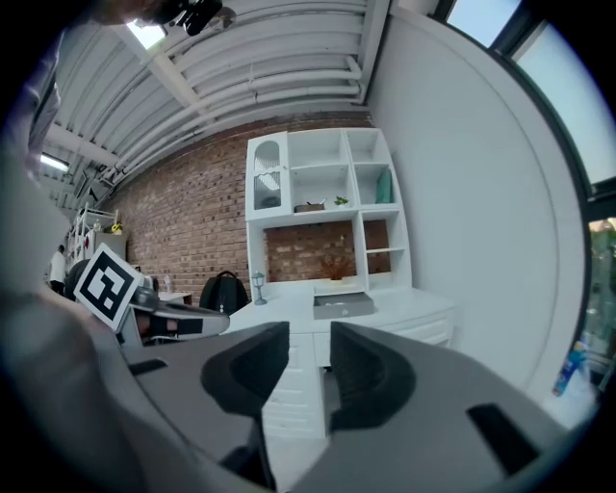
1. Estimate the true distance between the spot at pixel (200, 142) and the spot at pixel (266, 373). Report lengths in centimeters.
220.5 cm
2. Next, the distance between the spot at pixel (243, 156) and the spot at pixel (183, 215). Report lengths in centimeters.
87.1 cm
3. Camera distance of the spot at pixel (286, 300) (centimeters)?
82.6 cm
4. As seen in the photo, which lies farther from the camera: the spot at pixel (183, 215) or the spot at pixel (266, 373)?
the spot at pixel (183, 215)
5. Checking: how far is the spot at pixel (204, 248) from my camera right now (centimeters)?
118.6 cm
